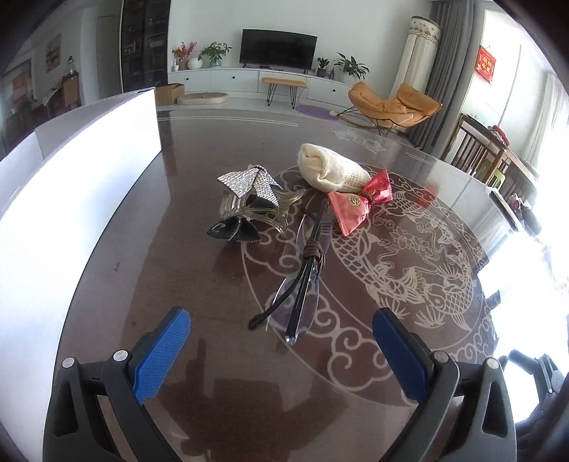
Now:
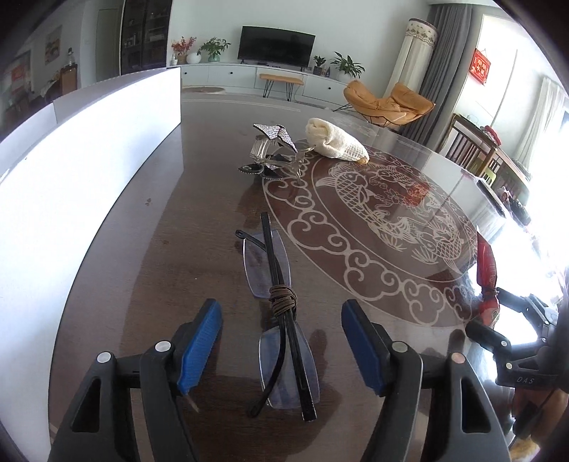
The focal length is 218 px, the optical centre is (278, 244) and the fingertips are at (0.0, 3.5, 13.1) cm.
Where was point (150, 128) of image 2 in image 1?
[124, 166]
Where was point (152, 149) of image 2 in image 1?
[126, 190]
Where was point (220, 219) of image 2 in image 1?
[190, 295]
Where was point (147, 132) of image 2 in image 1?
[121, 172]
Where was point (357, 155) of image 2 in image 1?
[360, 186]
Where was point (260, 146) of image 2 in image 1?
[229, 202]
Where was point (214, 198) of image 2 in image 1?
[186, 264]
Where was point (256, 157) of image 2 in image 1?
[229, 212]
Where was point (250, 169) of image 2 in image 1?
[222, 230]
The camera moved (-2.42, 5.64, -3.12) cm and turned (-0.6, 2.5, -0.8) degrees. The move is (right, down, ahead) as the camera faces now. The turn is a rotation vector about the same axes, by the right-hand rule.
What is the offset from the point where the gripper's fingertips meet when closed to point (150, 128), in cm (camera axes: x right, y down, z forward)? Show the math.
Match in image 1: (124, 166)
Lens distortion: too large to triangulate
Depth ≈ 20.5 cm
Right of the camera ≈ -15.6 cm
Down from the camera ≈ -14.2 cm
Offset = (right, down, depth) - fingertips = (-15.6, -14.2, 20.5) - (0.0, 3.5, 13.1) = (-15.6, -17.7, 7.4) cm
Would closing now pinch that exact spot? no
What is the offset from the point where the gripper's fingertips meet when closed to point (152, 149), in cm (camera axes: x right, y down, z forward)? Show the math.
Match in image 1: (126, 190)
Lens distortion: too large to triangulate
Depth ≈ 22.9 cm
Right of the camera ≈ -16.4 cm
Down from the camera ≈ -12.3 cm
Offset = (right, down, depth) - fingertips = (-16.4, -12.3, 22.9) - (0.0, 3.5, 13.1) = (-16.4, -15.8, 9.8) cm
Would closing now pinch that exact spot? no
